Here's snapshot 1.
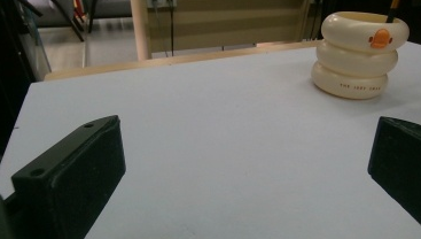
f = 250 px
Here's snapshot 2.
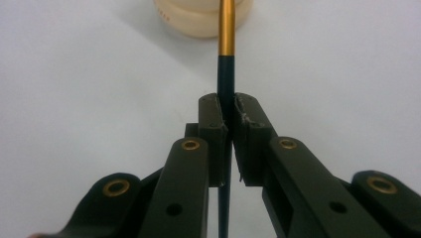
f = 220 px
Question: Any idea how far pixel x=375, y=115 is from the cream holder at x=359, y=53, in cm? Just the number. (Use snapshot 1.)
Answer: 7.8

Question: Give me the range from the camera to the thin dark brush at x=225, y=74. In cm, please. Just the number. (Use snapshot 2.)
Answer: 10.0

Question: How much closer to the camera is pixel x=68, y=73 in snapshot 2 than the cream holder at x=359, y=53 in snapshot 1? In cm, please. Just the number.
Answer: 9.3

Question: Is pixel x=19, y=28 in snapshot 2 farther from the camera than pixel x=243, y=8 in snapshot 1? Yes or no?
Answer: No.

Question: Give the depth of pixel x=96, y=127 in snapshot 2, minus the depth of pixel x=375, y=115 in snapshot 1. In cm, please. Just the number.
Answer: -10.9

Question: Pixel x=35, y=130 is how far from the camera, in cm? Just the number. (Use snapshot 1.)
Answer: 25.5

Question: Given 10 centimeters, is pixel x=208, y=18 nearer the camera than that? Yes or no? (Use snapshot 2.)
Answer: No.

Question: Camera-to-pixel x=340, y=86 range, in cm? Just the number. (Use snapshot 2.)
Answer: 20.8

